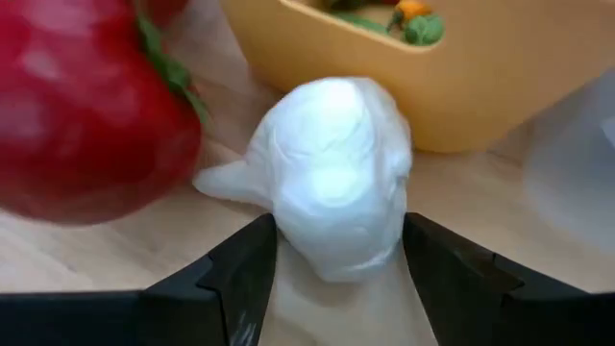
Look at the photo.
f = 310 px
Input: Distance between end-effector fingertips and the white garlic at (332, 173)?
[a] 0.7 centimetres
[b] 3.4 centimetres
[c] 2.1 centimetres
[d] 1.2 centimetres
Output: [b]
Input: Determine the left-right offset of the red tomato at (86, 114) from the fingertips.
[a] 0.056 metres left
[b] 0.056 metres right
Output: [a]
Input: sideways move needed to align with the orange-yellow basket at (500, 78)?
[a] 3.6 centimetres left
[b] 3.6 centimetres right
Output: [b]
